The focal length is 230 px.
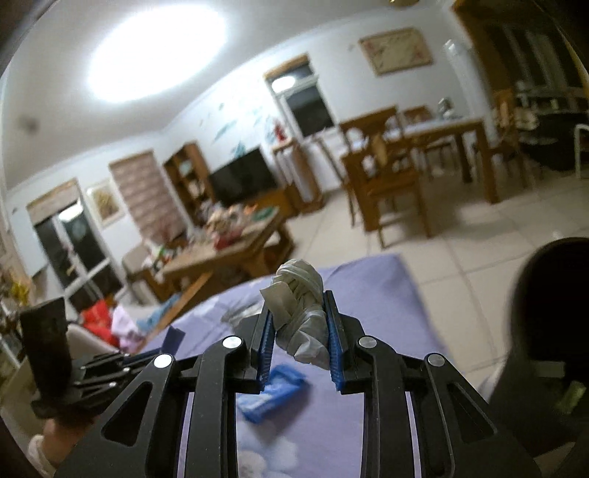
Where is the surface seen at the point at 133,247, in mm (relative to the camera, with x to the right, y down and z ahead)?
(-2641, 22, 3045)

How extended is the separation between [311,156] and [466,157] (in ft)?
7.640

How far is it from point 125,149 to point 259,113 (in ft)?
8.558

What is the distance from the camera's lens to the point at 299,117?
333.0 centimetres

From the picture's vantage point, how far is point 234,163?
3.531 m

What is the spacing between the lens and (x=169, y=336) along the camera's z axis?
0.216 meters

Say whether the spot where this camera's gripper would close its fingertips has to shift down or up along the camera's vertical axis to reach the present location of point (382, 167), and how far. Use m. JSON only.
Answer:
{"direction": "up", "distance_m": 0.605}

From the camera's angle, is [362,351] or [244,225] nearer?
[362,351]

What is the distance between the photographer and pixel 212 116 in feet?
11.532

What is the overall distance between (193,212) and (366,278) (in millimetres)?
4472

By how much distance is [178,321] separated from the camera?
1.546 feet

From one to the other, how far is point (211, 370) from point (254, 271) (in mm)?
1894

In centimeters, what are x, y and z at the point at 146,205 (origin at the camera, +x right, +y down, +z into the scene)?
(-265.5, -71.8, 340.8)

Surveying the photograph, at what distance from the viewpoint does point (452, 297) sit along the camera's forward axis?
1012 millimetres

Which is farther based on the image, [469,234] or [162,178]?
[162,178]

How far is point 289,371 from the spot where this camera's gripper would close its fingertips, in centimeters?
15.8

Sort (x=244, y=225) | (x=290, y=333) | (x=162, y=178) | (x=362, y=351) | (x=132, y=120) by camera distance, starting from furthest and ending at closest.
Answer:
(x=162, y=178) > (x=132, y=120) > (x=244, y=225) > (x=290, y=333) > (x=362, y=351)

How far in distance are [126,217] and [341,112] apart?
388.3cm

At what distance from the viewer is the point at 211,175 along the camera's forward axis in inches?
147.78

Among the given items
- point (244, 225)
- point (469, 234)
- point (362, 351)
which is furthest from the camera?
point (244, 225)

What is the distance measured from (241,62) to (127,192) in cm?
294.2

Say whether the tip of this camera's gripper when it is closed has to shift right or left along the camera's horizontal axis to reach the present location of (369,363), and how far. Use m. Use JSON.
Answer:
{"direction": "right", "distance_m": 0.026}

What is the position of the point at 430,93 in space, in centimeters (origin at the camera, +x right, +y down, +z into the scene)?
(205.8, -232.0, 244.3)

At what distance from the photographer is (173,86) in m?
2.589

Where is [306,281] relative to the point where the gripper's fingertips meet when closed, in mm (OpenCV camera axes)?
(5, -19, -18)

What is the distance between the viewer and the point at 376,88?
8.901ft

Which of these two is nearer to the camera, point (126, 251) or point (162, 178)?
point (126, 251)
